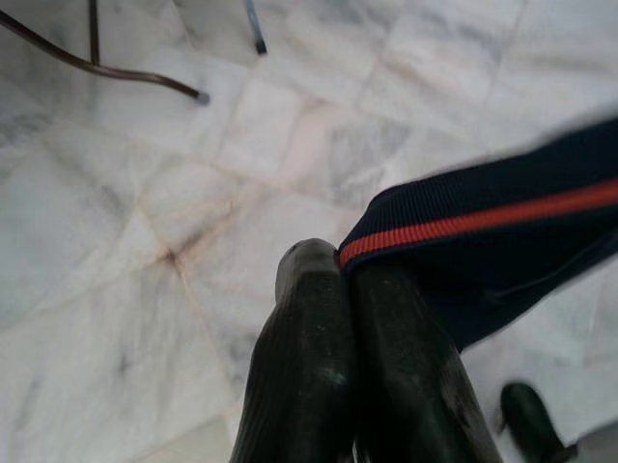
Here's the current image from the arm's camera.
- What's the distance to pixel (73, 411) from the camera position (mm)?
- 629 mm
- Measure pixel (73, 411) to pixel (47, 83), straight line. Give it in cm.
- 70.2 cm
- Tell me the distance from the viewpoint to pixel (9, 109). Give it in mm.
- 844 mm
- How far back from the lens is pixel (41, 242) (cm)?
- 75.3 cm
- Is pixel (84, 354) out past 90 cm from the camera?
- no
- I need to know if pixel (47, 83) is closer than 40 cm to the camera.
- no
